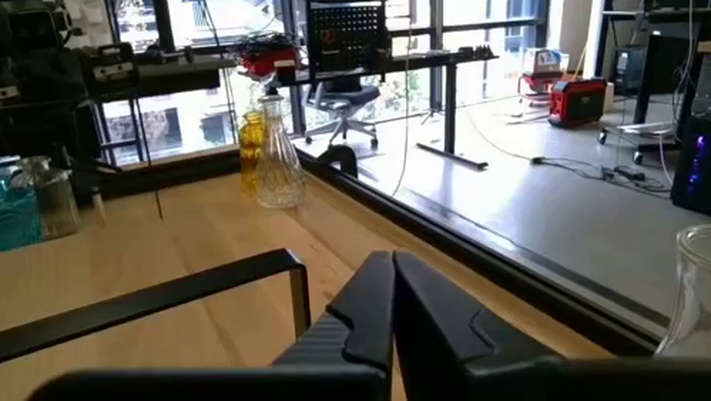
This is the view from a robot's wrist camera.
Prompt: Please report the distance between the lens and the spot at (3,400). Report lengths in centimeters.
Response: The spot at (3,400) is at a depth of 26 cm.

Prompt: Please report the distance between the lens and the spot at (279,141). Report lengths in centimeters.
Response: The spot at (279,141) is at a depth of 64 cm.

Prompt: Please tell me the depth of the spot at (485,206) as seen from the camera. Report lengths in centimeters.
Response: The estimated depth of the spot at (485,206) from the camera is 279 cm.

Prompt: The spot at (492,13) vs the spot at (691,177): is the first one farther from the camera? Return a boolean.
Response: True

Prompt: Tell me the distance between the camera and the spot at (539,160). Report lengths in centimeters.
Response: The spot at (539,160) has a depth from the camera of 347 cm.

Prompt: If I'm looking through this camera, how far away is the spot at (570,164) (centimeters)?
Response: The distance between the lens and the spot at (570,164) is 334 cm.

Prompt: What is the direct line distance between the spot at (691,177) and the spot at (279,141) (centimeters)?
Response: A string stretched from the spot at (691,177) to the spot at (279,141) would measure 282 cm.

